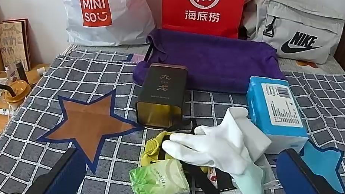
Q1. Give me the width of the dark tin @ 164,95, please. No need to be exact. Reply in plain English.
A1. To fit around the dark tin @ 164,95, the fingers should spread 3 inches.

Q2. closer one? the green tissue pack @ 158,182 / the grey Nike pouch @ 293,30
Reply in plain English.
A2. Looking at the green tissue pack @ 158,182 and the grey Nike pouch @ 293,30, the camera sits closer to the green tissue pack.

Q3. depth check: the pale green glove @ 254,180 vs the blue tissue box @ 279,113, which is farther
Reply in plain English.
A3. Of the pale green glove @ 254,180 and the blue tissue box @ 279,113, the one with the larger depth is the blue tissue box.

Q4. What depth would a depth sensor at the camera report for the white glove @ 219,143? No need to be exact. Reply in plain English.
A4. The white glove @ 219,143 appears at a camera distance of 12 inches.

